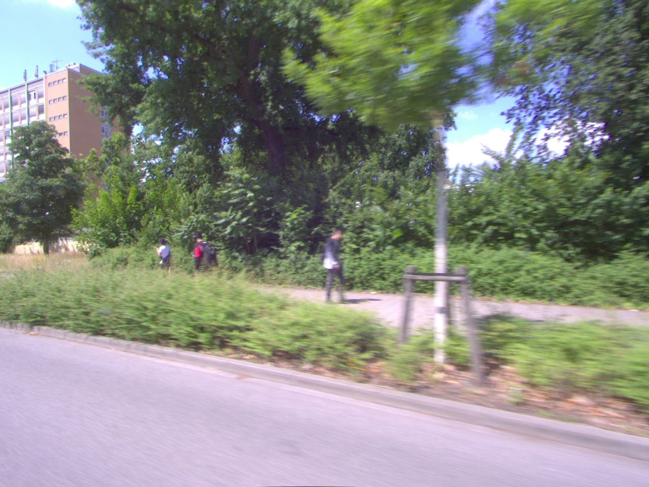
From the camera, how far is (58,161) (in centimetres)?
3124

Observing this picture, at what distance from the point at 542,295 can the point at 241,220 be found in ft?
28.4

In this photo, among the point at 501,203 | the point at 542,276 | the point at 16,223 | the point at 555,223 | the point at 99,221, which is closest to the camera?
the point at 542,276

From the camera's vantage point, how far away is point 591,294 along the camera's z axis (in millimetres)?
8802

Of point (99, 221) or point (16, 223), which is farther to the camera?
point (16, 223)

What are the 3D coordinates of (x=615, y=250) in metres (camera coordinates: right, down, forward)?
(6.74, 0.15, 9.60)

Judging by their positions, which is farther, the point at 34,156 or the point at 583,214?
the point at 34,156

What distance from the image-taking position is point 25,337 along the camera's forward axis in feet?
22.3

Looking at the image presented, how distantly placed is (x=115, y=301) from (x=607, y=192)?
11192mm

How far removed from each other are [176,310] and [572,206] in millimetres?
8919

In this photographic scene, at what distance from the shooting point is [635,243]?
365 inches

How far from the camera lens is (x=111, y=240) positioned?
2140cm

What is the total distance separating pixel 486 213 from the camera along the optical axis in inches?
417

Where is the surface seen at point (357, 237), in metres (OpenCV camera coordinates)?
(1.00, -0.16, 12.18)

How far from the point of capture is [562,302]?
8825 mm

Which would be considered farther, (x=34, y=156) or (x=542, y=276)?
(x=34, y=156)

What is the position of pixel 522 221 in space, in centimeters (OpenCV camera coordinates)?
(471, -50, 974)

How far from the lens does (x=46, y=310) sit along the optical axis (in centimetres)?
711

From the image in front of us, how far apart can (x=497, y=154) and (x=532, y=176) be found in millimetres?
988

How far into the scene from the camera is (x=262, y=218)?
45.8 feet

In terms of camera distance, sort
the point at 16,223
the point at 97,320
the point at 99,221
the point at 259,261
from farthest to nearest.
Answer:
1. the point at 16,223
2. the point at 99,221
3. the point at 259,261
4. the point at 97,320

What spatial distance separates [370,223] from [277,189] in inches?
155

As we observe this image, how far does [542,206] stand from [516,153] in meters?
2.28
